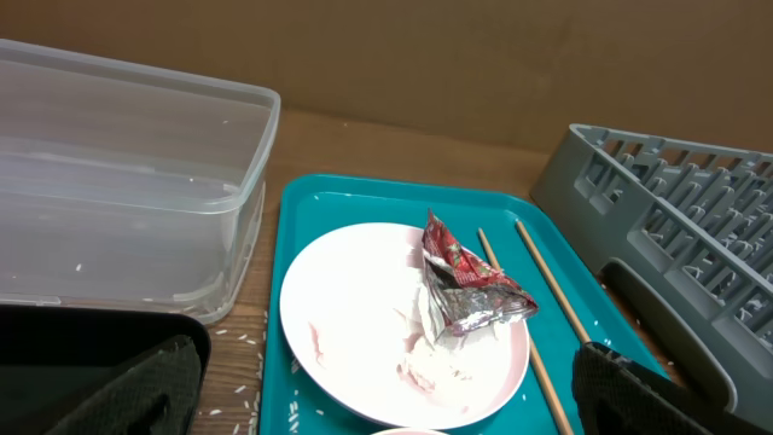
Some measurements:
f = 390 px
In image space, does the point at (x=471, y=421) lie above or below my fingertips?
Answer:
below
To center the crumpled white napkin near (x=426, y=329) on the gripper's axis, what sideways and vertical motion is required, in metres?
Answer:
0.027 metres right, 0.110 metres down
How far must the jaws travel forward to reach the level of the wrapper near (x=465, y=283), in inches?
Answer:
5.7 inches
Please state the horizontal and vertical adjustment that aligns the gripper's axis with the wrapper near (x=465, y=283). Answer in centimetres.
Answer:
5.2 centimetres right, 8.2 centimetres down
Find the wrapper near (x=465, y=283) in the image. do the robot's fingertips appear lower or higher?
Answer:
lower
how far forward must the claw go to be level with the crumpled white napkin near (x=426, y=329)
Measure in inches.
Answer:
5.2 inches
